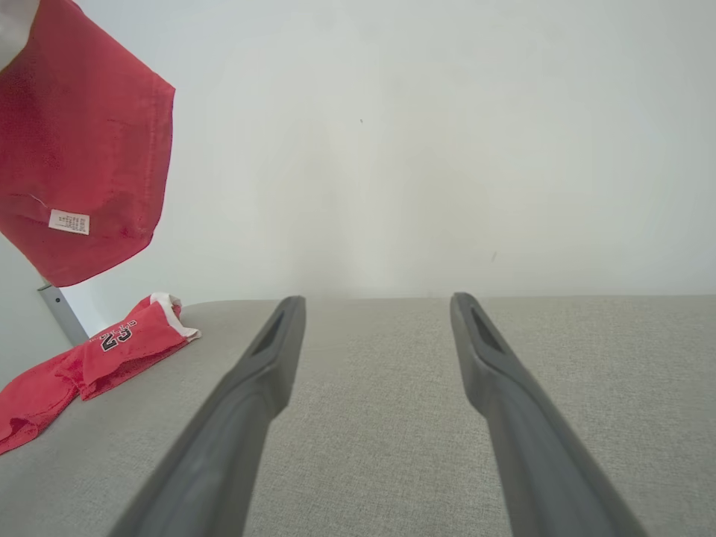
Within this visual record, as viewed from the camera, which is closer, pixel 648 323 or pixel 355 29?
pixel 648 323

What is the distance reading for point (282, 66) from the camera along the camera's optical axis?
632mm

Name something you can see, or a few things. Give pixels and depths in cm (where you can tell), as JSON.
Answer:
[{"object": "hanging cloth", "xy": [51, 148]}, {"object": "printed number", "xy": [118, 336], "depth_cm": 49.9}, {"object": "table", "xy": [377, 307], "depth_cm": 48.3}, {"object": "metal bracket", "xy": [63, 313], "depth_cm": 111.1}]

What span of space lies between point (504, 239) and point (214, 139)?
570 mm

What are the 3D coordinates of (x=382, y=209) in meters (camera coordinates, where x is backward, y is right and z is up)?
(-0.643, 0.044, 0.103)

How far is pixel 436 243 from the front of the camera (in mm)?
622

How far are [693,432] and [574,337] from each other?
0.416 feet

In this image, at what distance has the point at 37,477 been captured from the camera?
1.123 feet

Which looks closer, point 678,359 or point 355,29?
point 678,359

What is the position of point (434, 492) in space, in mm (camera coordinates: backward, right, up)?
(-215, 47, -140)

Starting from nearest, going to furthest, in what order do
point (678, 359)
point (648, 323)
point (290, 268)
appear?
point (678, 359), point (648, 323), point (290, 268)

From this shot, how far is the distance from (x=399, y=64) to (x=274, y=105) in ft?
0.765

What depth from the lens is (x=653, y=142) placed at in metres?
0.442

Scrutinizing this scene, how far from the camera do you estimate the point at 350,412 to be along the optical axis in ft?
0.979

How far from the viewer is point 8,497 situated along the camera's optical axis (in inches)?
12.96

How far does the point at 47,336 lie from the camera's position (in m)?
1.077

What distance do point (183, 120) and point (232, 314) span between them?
0.419 m

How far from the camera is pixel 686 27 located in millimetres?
391
